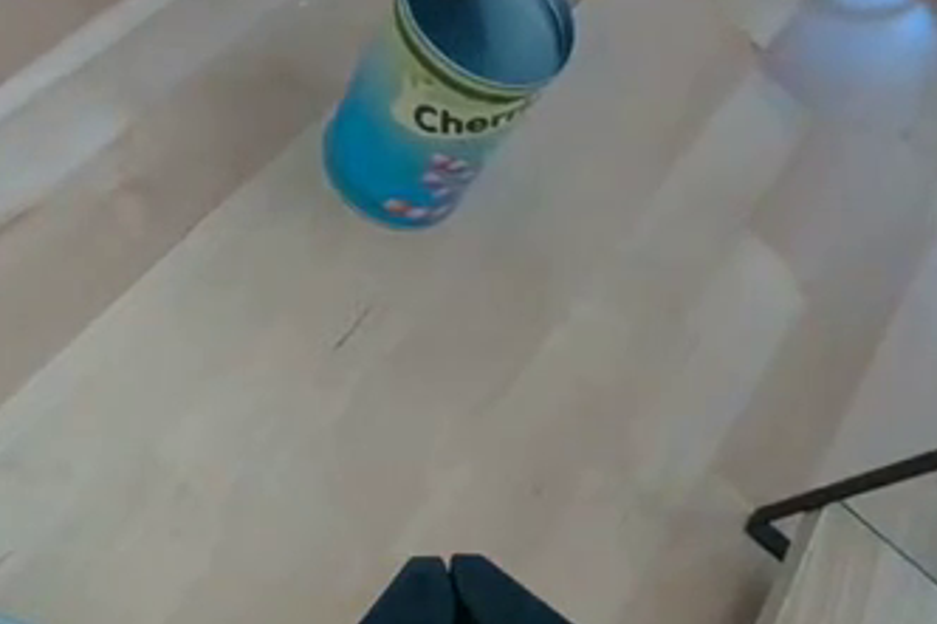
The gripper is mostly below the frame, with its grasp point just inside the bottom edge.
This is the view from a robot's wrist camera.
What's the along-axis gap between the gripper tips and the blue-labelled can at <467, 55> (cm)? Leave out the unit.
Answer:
24
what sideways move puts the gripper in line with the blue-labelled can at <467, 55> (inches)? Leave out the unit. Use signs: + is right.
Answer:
+1
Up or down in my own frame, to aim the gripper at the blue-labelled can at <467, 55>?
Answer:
up
